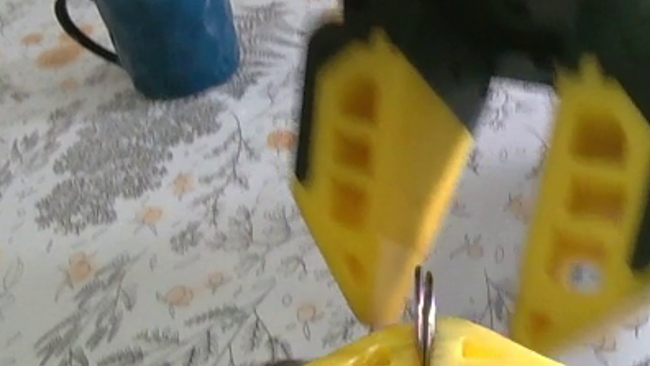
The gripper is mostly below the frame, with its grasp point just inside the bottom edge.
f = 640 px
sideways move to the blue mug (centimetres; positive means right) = -16.6
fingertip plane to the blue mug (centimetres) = 33.6
